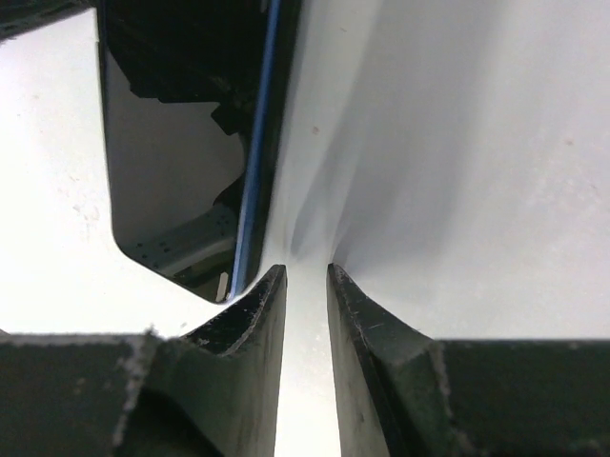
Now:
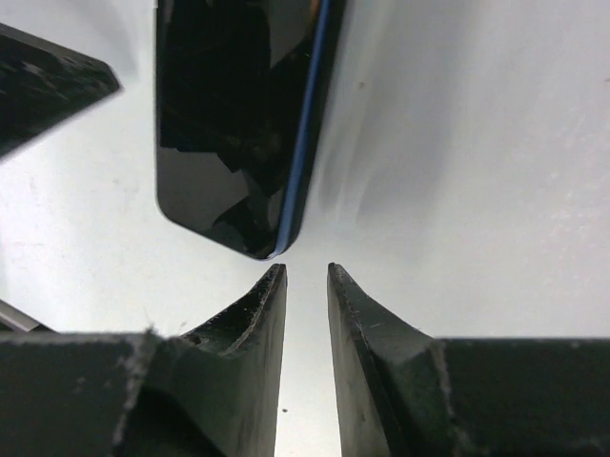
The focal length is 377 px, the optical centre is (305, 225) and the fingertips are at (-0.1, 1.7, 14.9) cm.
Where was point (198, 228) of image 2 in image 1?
[156, 268]
